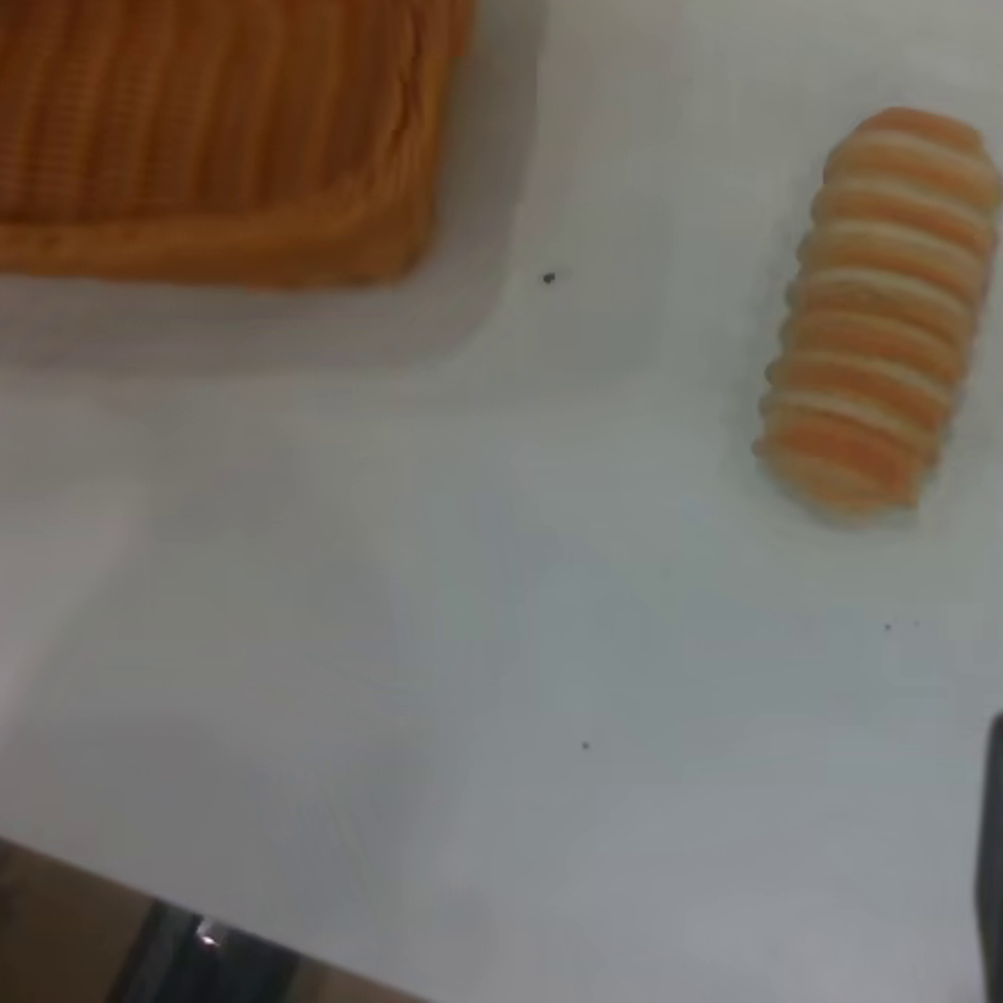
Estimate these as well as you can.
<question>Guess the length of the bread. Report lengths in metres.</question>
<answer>around 0.145 metres</answer>
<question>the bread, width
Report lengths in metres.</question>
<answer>around 0.062 metres</answer>
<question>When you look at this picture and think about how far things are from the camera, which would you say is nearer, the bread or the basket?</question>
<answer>the bread</answer>
